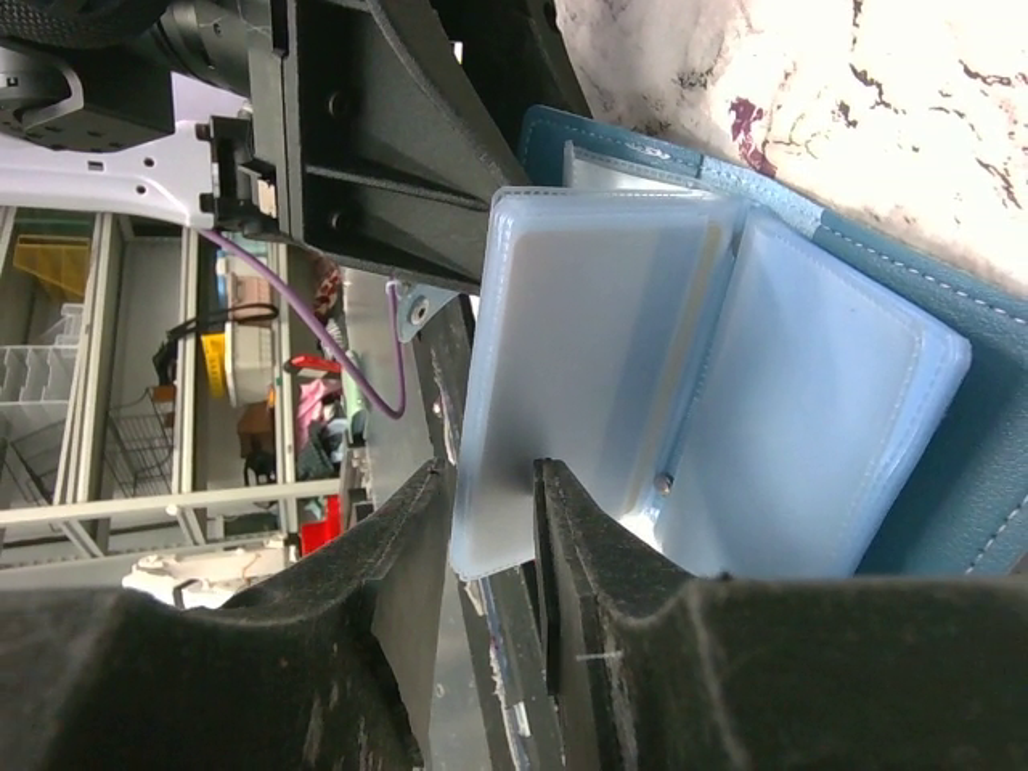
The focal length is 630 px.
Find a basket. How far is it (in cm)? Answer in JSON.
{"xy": [52, 257], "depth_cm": 241.2}
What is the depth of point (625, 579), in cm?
7.7
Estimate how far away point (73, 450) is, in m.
1.986
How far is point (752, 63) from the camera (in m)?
0.144
